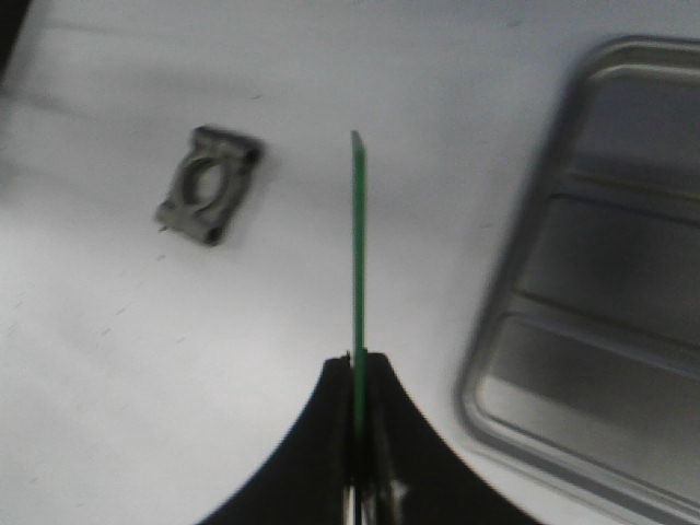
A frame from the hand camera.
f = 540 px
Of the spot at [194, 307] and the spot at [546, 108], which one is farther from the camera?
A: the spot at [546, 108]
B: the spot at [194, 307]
B
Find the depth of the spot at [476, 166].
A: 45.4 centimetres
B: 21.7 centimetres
B
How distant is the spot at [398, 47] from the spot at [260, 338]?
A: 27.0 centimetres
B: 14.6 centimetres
B
